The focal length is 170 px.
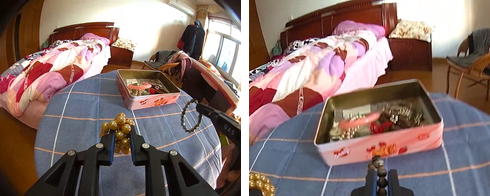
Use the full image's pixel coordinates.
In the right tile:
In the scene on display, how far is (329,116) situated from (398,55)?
6.285 ft

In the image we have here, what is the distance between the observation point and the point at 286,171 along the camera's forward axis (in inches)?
10.04

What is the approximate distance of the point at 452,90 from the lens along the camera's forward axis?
1547mm

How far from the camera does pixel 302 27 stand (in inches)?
98.20

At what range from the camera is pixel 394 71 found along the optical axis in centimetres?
223.2

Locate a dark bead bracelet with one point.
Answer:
(380, 184)

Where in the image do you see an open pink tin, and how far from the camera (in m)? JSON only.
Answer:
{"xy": [384, 148], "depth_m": 0.238}

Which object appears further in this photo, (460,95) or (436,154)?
(460,95)

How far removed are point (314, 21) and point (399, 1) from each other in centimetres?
130.3

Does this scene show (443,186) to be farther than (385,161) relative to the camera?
No

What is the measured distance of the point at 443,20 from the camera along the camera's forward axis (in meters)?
2.020

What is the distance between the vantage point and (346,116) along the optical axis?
0.361 metres

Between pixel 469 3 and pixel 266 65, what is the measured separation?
110.52 inches

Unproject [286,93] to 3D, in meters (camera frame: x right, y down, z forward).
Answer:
(-0.434, -0.039, 0.819)

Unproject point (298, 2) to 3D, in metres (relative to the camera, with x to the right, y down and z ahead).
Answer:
(-1.233, -1.738, 2.452)

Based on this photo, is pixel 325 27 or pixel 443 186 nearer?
pixel 443 186

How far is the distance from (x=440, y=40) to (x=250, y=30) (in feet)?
11.352

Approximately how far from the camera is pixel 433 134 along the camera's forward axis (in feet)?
0.748

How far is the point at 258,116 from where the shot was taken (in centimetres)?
57.7
